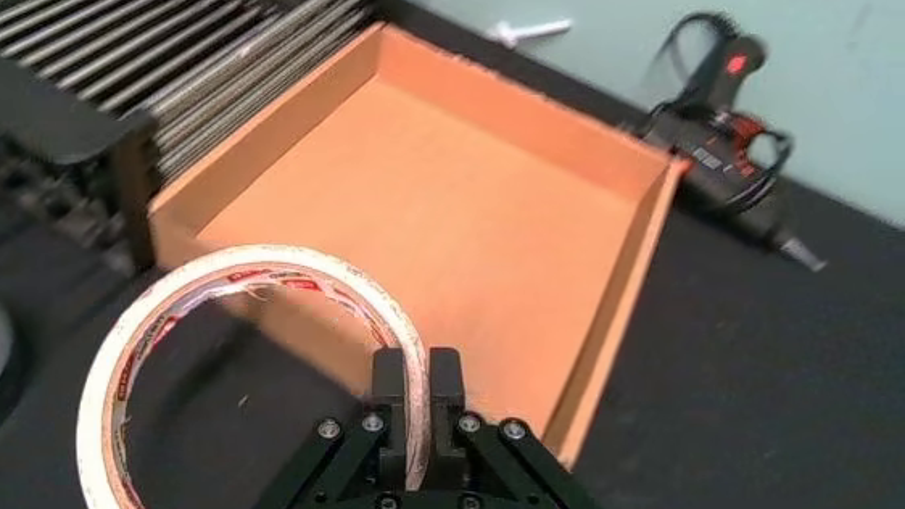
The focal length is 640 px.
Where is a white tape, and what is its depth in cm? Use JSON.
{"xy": [102, 392], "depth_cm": 16.3}
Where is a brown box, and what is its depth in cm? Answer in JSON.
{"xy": [498, 210], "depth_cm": 35.9}
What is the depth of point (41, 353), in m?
0.26
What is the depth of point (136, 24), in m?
0.41
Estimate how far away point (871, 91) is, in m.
0.38
